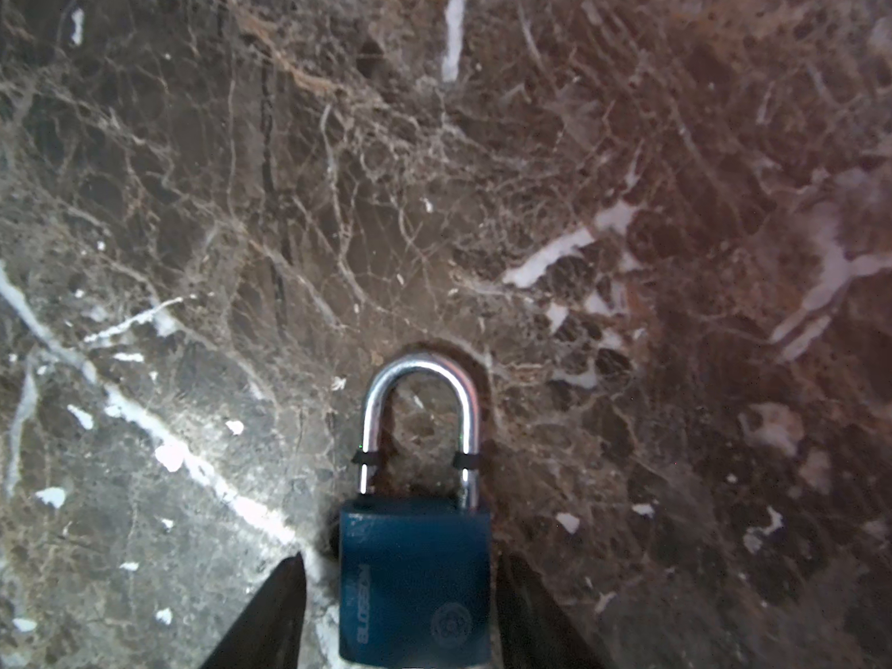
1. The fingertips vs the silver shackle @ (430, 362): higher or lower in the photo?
lower
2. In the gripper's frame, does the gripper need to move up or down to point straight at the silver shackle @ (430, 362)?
up
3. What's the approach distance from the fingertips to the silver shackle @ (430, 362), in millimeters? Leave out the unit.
28
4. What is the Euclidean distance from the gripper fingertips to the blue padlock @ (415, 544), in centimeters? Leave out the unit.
1.1
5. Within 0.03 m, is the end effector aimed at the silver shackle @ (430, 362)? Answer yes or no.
no
